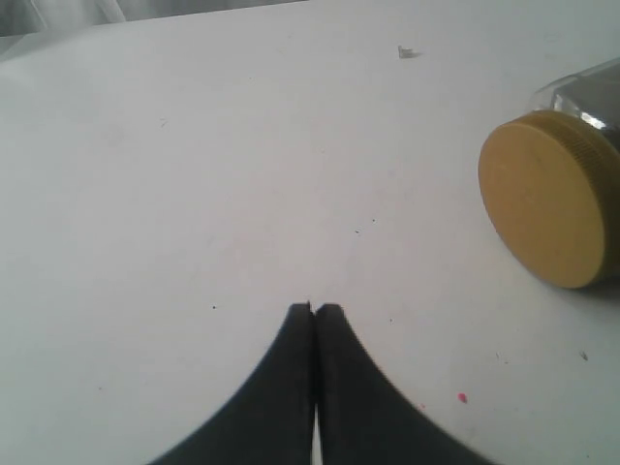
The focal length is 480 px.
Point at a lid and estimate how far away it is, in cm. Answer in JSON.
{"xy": [547, 169], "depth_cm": 22.5}
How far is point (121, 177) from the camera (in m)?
0.408
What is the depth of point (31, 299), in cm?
31.6
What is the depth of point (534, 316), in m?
0.255
